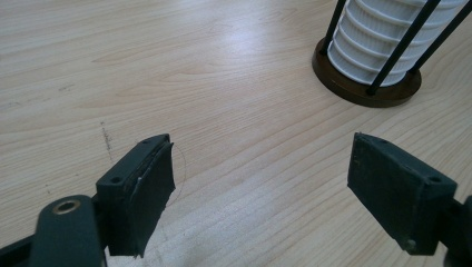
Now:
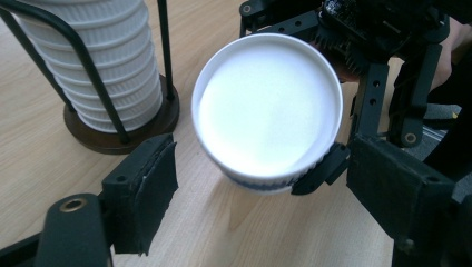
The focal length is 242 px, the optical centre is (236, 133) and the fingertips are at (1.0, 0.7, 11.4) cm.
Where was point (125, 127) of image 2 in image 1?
[382, 81]
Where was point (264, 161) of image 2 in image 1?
out of view
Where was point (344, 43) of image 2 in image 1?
out of view
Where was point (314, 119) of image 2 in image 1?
out of view
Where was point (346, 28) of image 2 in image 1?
out of view
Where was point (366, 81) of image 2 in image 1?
out of view
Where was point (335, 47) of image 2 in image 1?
out of view
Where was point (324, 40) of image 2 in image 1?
out of view
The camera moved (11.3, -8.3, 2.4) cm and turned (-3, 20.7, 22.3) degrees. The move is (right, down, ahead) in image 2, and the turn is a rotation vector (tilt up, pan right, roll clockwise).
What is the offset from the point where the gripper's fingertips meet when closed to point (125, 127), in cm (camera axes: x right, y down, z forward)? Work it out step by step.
Match in image 1: (382, 81)
Lens distortion: small
Corrected for the turn = (382, 81) rotated by (3, -20.7, -22.3) degrees = (255, 44)
Disparity in x = 255 - 125 = 130 px
Pixels from centre = 255 - 236 = 19 px
Depth = (focal length × move right - pixels from centre × move ahead) / disparity = (242 × 11.3 - 19 × 2.4) / 130 = (2734.6 - 45.6) / 130 = 2689 / 130 = 20.7 cm
Right of the camera = (x - centre x) × depth / focal length = (125 - 236) × 20.7 / 242 = -9.5 cm
Down from the camera = (y - centre y) × depth / focal length = (127 - 133) × 20.7 / 242 = -0.5 cm
Offset = (right, down, depth) - fingertips = (-9.5, -0.5, 20.7) - (1.0, 0.7, 11.4) = (-10.5, -1.2, 9.3) cm
Between the fingers? no
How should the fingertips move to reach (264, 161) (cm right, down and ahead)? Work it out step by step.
Match in image 1: out of view, so can't triangulate
Estimated depth ≈ 11.9 cm
Right of the camera = (x - centre x) × depth / focal length = (264 - 236) × 11.9 / 242 = 1.4 cm
Down from the camera = (y - centre y) × depth / focal length = (161 - 133) × 11.9 / 242 = 1.4 cm
Offset = (right, down, depth) - fingertips = (1.4, 1.4, 11.9) - (1.0, 0.7, 11.4) = (0.4, 0.7, 0.5) cm
Between the fingers? yes
